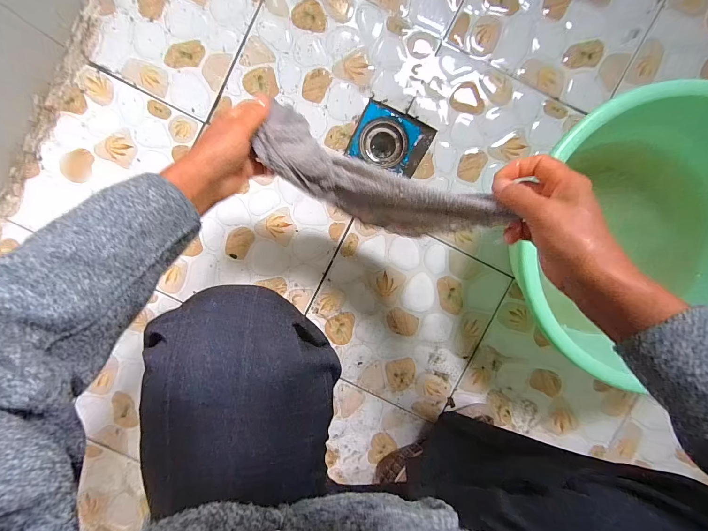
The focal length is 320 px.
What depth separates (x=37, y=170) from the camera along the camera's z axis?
54.8 cm

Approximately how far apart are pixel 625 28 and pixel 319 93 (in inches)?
21.04

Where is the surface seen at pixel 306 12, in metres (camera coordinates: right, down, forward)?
(-0.081, -0.430, 0.542)

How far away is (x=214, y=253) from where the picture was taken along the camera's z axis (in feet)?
1.872

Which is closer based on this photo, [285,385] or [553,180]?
[285,385]

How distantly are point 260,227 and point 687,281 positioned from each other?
0.741m

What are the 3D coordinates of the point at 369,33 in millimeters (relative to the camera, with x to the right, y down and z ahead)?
(26, -401, 552)

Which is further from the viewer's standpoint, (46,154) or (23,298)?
(46,154)

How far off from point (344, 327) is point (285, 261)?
16.0cm

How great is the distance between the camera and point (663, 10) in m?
0.557

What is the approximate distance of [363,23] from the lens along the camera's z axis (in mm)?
548

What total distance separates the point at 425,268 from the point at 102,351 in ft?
1.521

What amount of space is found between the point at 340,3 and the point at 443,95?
0.233 m

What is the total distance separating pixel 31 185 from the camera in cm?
55.0

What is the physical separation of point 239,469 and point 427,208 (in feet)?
0.910

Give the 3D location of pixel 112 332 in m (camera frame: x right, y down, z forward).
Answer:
(-0.197, 0.055, 0.260)

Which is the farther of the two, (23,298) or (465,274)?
(465,274)

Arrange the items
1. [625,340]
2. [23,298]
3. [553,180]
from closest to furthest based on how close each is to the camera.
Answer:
[23,298] → [625,340] → [553,180]

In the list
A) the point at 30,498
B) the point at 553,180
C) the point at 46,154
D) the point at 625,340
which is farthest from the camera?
the point at 46,154

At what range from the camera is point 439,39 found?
1.826ft

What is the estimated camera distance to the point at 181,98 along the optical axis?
54.9cm

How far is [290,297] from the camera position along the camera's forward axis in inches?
22.67

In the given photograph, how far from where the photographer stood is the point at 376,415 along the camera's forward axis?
0.590 metres
